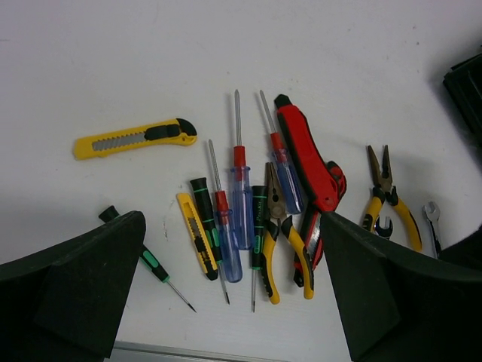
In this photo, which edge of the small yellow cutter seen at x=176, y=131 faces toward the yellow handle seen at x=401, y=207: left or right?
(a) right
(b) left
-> a
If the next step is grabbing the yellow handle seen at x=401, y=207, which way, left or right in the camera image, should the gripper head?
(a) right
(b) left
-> a
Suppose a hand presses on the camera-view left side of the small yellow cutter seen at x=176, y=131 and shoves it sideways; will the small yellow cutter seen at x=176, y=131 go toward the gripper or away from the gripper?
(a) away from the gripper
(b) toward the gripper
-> b
